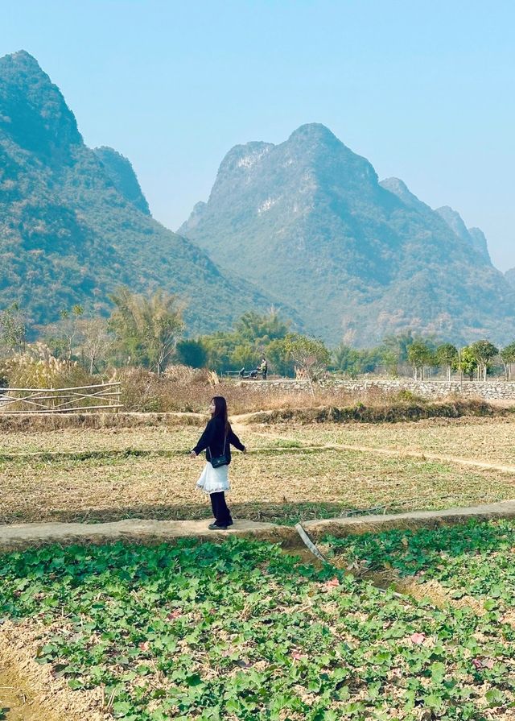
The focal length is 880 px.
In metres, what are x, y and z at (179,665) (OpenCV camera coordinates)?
(-0.47, 1.82, 5.23)

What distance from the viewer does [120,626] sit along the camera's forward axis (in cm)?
589

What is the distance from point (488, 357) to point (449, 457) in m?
28.3

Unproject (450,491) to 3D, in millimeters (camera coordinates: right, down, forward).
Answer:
(2592, 1753, 11773)

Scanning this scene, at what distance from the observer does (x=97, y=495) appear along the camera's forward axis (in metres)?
11.4

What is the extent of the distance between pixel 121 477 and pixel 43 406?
185 inches

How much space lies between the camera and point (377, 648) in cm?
540

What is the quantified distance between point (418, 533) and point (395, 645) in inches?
123

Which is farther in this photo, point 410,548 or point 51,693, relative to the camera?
point 410,548

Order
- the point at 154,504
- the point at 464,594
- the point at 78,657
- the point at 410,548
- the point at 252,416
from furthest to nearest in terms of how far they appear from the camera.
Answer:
the point at 252,416, the point at 154,504, the point at 410,548, the point at 464,594, the point at 78,657

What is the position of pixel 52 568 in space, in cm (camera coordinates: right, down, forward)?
(-170, 172, 727)

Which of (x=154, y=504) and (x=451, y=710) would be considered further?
(x=154, y=504)

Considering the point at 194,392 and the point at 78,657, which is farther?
the point at 194,392

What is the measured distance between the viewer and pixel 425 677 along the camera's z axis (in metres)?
5.06

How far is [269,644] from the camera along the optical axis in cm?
549

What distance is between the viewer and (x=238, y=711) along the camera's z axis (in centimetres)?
462

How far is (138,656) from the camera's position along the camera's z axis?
5.44 metres

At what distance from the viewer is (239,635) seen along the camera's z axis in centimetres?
574

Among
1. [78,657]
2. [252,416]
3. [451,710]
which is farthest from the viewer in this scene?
[252,416]

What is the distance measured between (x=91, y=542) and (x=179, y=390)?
17809 mm

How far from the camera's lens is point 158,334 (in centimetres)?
4444

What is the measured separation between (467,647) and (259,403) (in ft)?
64.0

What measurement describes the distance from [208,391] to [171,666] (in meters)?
21.3
